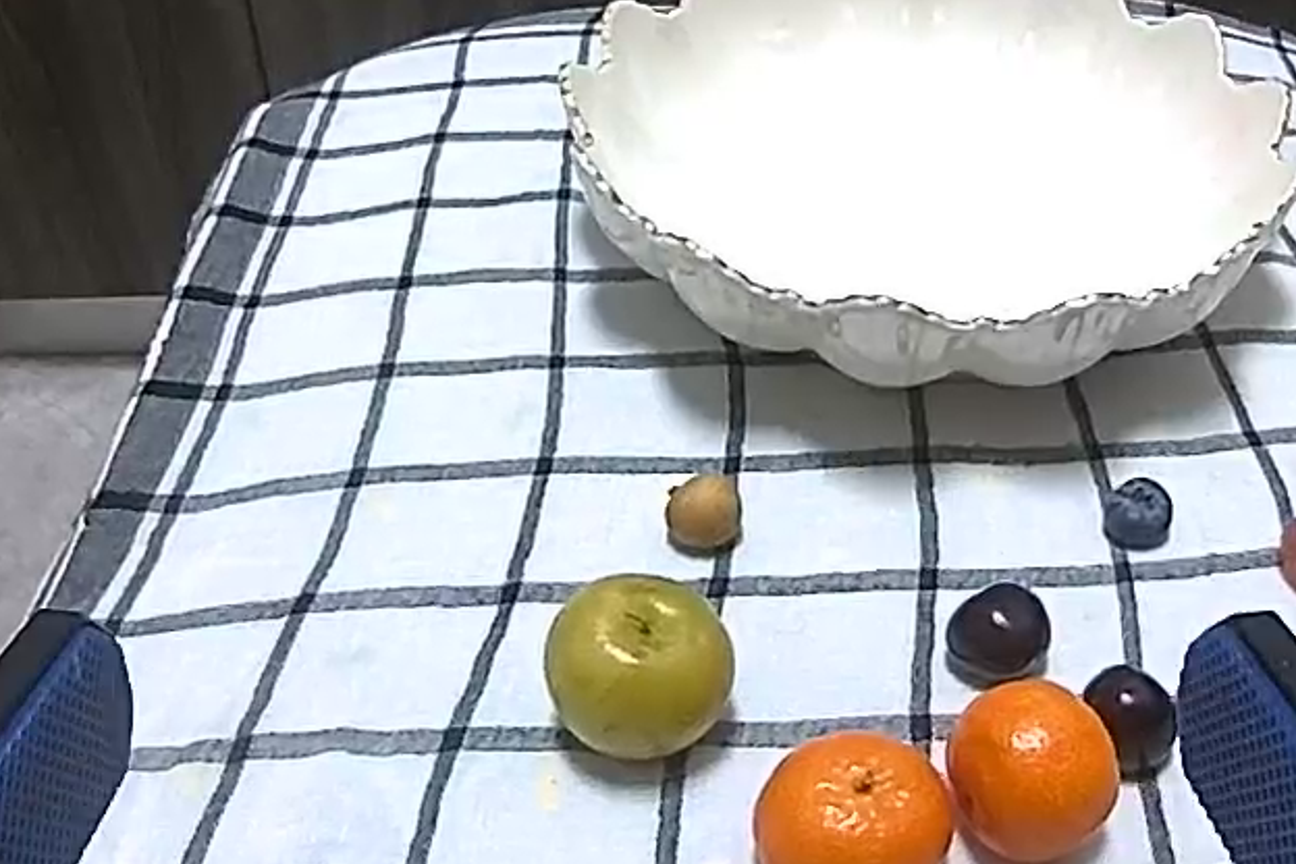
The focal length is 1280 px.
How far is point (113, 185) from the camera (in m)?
1.08
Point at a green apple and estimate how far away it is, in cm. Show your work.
Pixel: (640, 667)
Edges: (545, 666), (732, 666)
Apparent size = 732 - 545 = 187 px
True size ≈ 4.6 cm
Distance = focal length × true size / apparent size = 1280 × 4.6 / 187 = 31.5 cm
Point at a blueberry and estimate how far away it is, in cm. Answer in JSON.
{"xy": [1137, 509], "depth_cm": 36.4}
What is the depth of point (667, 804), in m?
0.30
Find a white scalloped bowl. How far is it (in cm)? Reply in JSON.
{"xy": [952, 163], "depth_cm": 54.8}
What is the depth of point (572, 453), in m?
0.41
